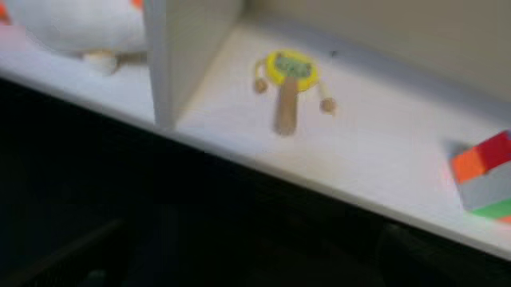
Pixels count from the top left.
Judging by the wrist camera, the tool tip reaches alignment with the small rattle drum at 289,84 by moving up.
The fingertips would come level with the small rattle drum at 289,84 after a forward move of 158 mm.
For the fingers to line up with the colour cube at 485,182, the hand should shift 175 mm to the right.
Compared with the fingertips, the small rattle drum at 289,84 sits off to the side by 28 mm to the right.
The fingertips would come level with the colour cube at 485,182 after a forward move of 92 mm.
